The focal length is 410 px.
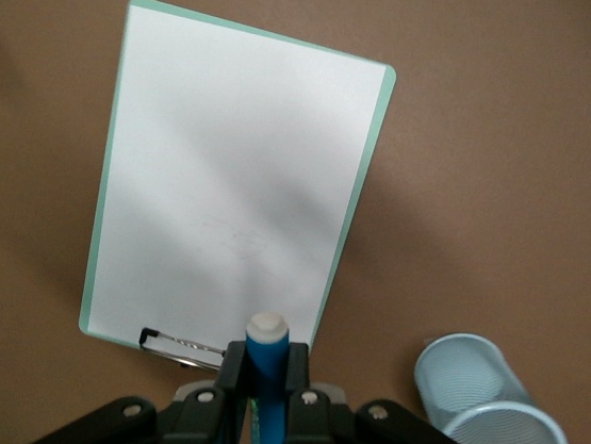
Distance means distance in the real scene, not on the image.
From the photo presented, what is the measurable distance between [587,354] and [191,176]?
38.5 centimetres

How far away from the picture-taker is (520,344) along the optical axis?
36.8 cm

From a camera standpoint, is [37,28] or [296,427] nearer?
[296,427]

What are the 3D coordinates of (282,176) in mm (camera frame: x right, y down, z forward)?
(-11, -39, 350)

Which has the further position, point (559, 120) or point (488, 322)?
point (488, 322)

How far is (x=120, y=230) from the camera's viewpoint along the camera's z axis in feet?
1.225

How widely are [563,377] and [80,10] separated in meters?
0.527

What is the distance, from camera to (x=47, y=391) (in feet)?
1.389

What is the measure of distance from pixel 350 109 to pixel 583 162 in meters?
0.193

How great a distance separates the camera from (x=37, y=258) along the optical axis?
38.9cm

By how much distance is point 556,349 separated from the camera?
0.366 meters

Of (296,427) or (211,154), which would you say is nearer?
(296,427)

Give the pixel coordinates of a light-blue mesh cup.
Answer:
[487,403]

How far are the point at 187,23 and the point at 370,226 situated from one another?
22.3 centimetres

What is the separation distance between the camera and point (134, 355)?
404 millimetres

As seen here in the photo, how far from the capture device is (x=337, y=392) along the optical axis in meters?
0.139

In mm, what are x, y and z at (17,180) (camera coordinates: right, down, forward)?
(-253, -38, 373)

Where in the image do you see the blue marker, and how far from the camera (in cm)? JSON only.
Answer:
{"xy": [268, 336], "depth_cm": 15.2}

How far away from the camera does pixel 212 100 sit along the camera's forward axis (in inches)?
13.38
